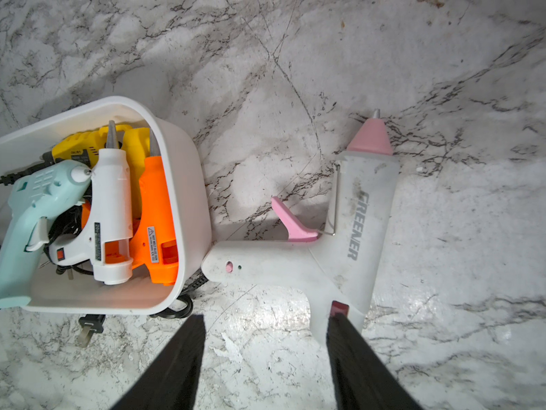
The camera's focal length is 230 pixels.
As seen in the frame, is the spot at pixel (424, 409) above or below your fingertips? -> Below.
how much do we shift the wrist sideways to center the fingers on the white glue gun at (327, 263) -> 43 millimetres to the right.
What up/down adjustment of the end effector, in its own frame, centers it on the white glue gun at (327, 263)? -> 24 millimetres down.
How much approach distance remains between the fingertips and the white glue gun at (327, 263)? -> 66 millimetres.
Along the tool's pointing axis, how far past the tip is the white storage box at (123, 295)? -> 88 millimetres.
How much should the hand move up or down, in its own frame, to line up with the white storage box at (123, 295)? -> 79 millimetres down.
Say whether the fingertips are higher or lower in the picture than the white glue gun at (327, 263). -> Lower.
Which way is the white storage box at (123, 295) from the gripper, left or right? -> Left.
